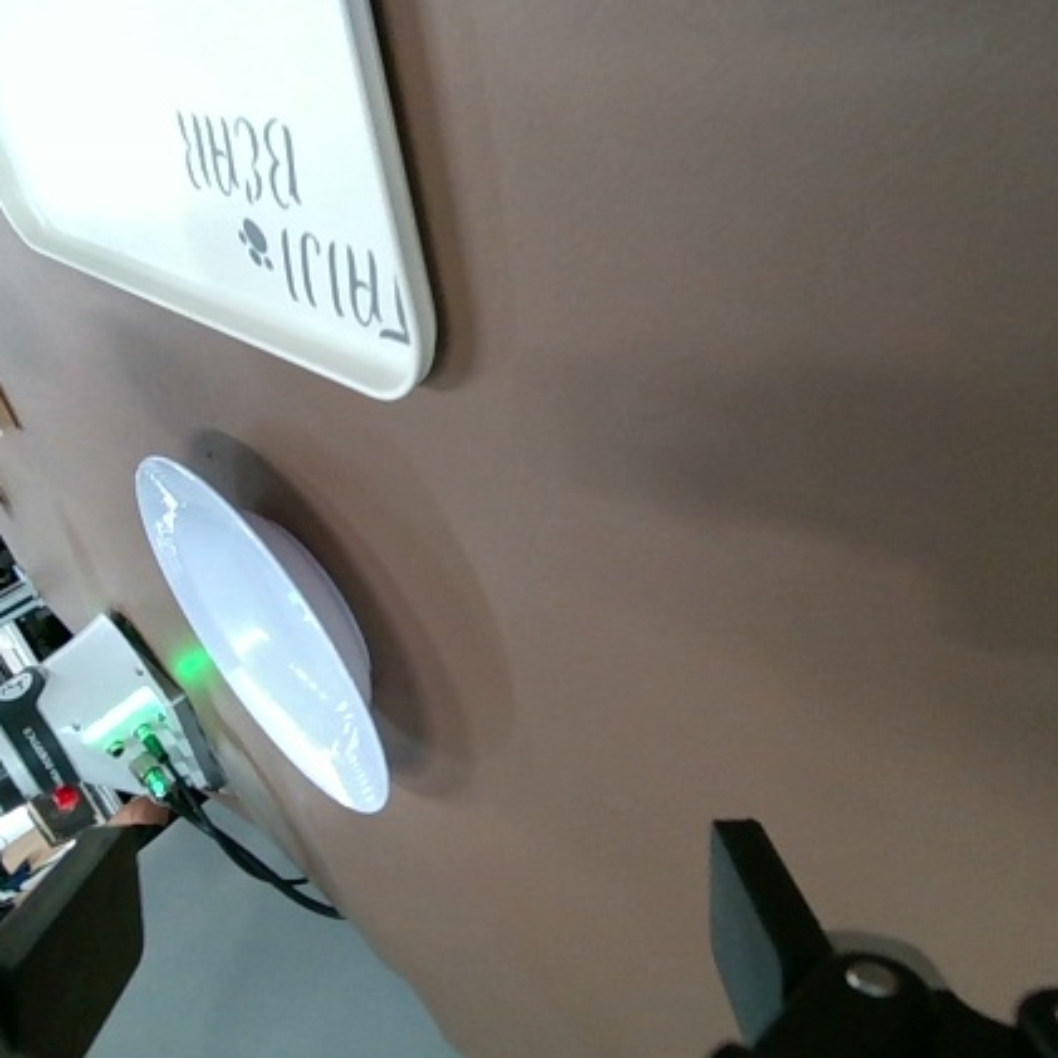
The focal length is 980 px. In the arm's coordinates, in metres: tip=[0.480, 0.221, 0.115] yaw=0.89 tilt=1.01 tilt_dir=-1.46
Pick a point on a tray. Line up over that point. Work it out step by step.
Tray: pixel (152, 43)
Going straight down, the gripper lands at: (816, 508)
Error right in the image ≈ -0.275 m
Error up in the image ≈ 0.035 m
Image right, in the arm's axes = (cos(yaw), sin(yaw)) = (cos(0.89), sin(0.89)) = (0.629, 0.777)
Image up, in the arm's axes = (-sin(yaw), cos(yaw)) = (-0.777, 0.629)
Move = error right × image right + error up × image up = -0.275 × (0.629, 0.777) + 0.035 × (-0.777, 0.629) = (-0.200, -0.192) m
New position = tip + move = (0.480, 0.221) + (-0.200, -0.192) = (0.280, 0.029) m
Distance to move = √((-0.200)² + (-0.192)²) = 0.277 m
Lined up to begin with (within 0.02 m)? 0.277 ≥ 0.02, so no
